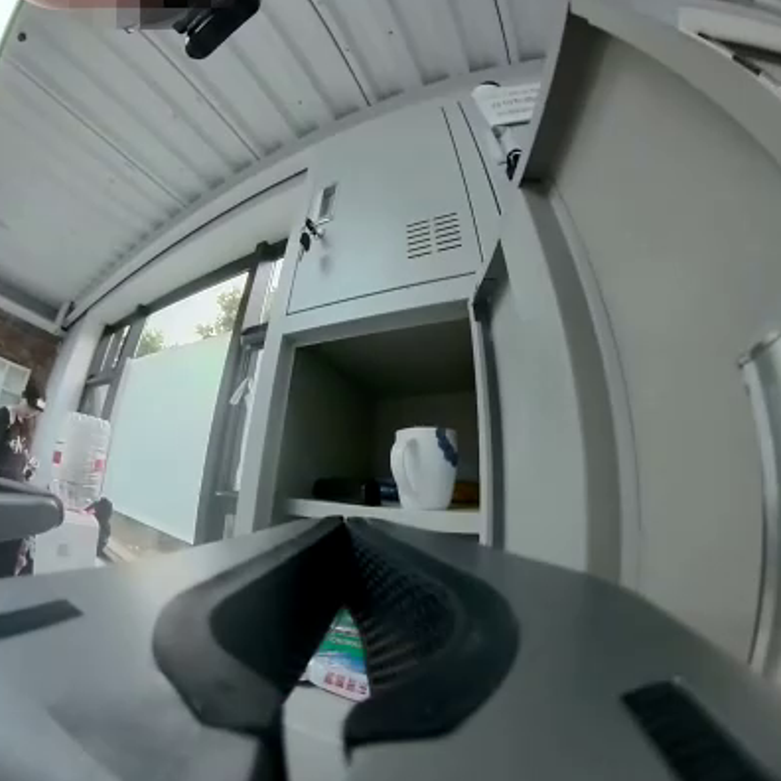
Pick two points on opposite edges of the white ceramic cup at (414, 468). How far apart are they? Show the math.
True size ~ 7.4 cm
Endpoints: (391, 468), (456, 468)
Size in pixels = 456 - 391 = 65 px
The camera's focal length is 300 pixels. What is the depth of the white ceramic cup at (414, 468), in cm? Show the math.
Depth = focal length * true size / size in pixels = 300 * 7.4 / 65 = 34.2 cm
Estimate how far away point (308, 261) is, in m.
0.432
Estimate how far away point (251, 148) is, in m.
1.532
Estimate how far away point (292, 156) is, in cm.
141.7
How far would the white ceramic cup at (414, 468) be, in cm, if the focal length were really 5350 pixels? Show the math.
Depth = focal length * true size / size in pixels = 5350 * 7.4 / 65 = 609.1 cm
